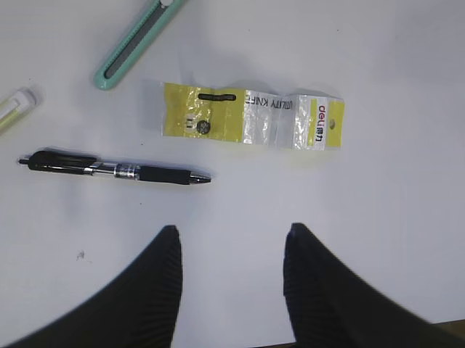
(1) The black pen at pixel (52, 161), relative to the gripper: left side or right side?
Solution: left
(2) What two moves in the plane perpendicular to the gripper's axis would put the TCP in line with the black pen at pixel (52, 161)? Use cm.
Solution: 13.1 centimetres to the left; 3.9 centimetres down
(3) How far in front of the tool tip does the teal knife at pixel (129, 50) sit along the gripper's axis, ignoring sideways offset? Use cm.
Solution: approximately 17.6 centimetres
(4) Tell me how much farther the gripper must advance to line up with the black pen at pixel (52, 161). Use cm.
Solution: approximately 15.0 centimetres
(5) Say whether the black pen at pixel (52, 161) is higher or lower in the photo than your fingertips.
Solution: higher
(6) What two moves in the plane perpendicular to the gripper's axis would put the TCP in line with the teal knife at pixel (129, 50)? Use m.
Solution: 0.070 metres to the left; 0.038 metres up
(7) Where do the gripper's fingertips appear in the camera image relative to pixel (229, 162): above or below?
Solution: below
